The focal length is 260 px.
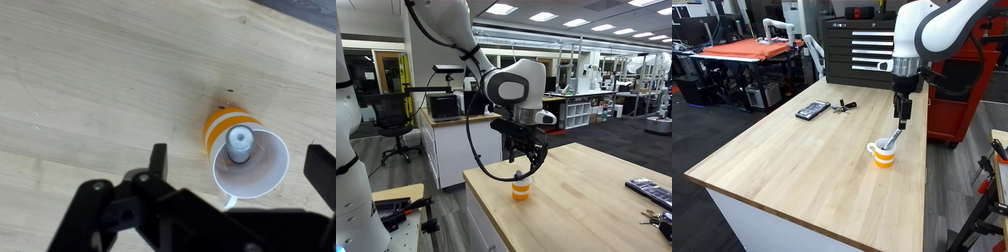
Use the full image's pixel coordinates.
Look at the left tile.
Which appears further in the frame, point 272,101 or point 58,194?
point 58,194

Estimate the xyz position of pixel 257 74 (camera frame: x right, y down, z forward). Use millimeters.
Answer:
(102, -59, 286)

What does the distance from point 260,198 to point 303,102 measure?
0.459 ft

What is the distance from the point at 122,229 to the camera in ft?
0.381

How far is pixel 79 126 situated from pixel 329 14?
120.6cm

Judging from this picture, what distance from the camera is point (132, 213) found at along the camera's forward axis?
116 mm

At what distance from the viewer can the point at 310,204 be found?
0.350 metres

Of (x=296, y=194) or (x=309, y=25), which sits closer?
(x=309, y=25)

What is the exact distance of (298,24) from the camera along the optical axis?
26.8 centimetres

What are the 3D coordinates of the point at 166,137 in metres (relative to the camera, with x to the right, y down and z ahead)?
(-0.002, 0.014, 0.309)

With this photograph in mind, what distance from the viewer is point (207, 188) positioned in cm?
33.4

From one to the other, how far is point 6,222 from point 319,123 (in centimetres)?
41.2

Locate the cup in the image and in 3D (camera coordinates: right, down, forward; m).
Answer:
(257,180), at (0.093, 0.056, 0.258)

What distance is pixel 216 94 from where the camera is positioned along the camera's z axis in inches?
11.53

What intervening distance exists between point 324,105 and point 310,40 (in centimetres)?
8.2

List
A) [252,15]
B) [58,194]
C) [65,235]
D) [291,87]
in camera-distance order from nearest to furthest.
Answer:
[65,235] → [252,15] → [291,87] → [58,194]

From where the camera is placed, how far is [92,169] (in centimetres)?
31.9

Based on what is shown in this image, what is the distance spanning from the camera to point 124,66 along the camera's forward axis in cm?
28.0
